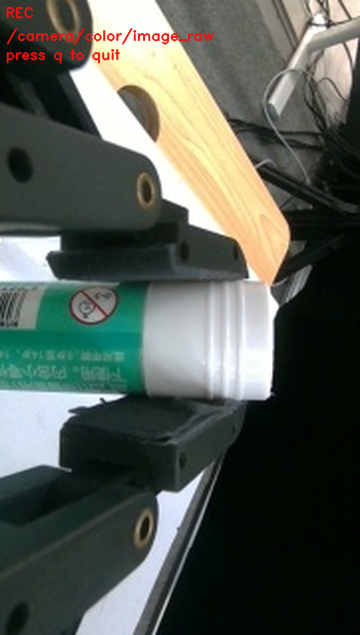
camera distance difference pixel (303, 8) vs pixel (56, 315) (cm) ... 142.2
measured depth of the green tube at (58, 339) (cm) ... 9.0
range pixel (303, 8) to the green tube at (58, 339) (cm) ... 186.2
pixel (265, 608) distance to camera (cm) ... 99.5
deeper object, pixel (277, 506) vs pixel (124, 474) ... pixel (277, 506)
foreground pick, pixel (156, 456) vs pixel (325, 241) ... pixel (156, 456)
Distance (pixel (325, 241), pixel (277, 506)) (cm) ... 79.4
